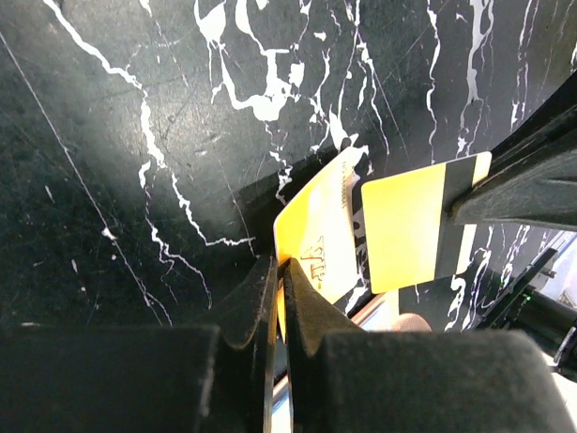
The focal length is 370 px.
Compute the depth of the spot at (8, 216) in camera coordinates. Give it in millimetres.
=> That's 88 millimetres.
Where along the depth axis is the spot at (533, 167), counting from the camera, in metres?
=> It's 0.145 metres away.
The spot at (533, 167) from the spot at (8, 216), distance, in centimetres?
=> About 17.6 centimetres apart.
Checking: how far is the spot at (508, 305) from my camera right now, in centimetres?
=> It's about 42.8 centimetres away.
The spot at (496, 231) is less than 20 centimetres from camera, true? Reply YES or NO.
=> NO.
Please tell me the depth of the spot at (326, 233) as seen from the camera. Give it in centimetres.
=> Maybe 16.3 centimetres.
